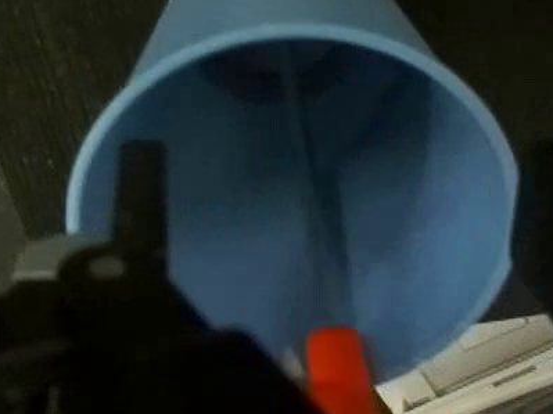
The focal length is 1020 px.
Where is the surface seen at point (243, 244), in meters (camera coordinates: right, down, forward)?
(-0.007, 0.007, 0.201)

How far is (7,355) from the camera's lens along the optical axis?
0.355 feet

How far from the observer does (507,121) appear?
0.292m

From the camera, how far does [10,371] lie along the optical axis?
10.8cm

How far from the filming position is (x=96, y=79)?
263mm

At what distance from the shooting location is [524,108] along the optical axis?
0.289 metres

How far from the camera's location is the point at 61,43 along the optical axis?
255 millimetres

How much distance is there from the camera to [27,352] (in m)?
0.108

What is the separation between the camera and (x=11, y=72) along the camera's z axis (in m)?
0.257

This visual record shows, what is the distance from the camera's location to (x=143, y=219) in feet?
0.437
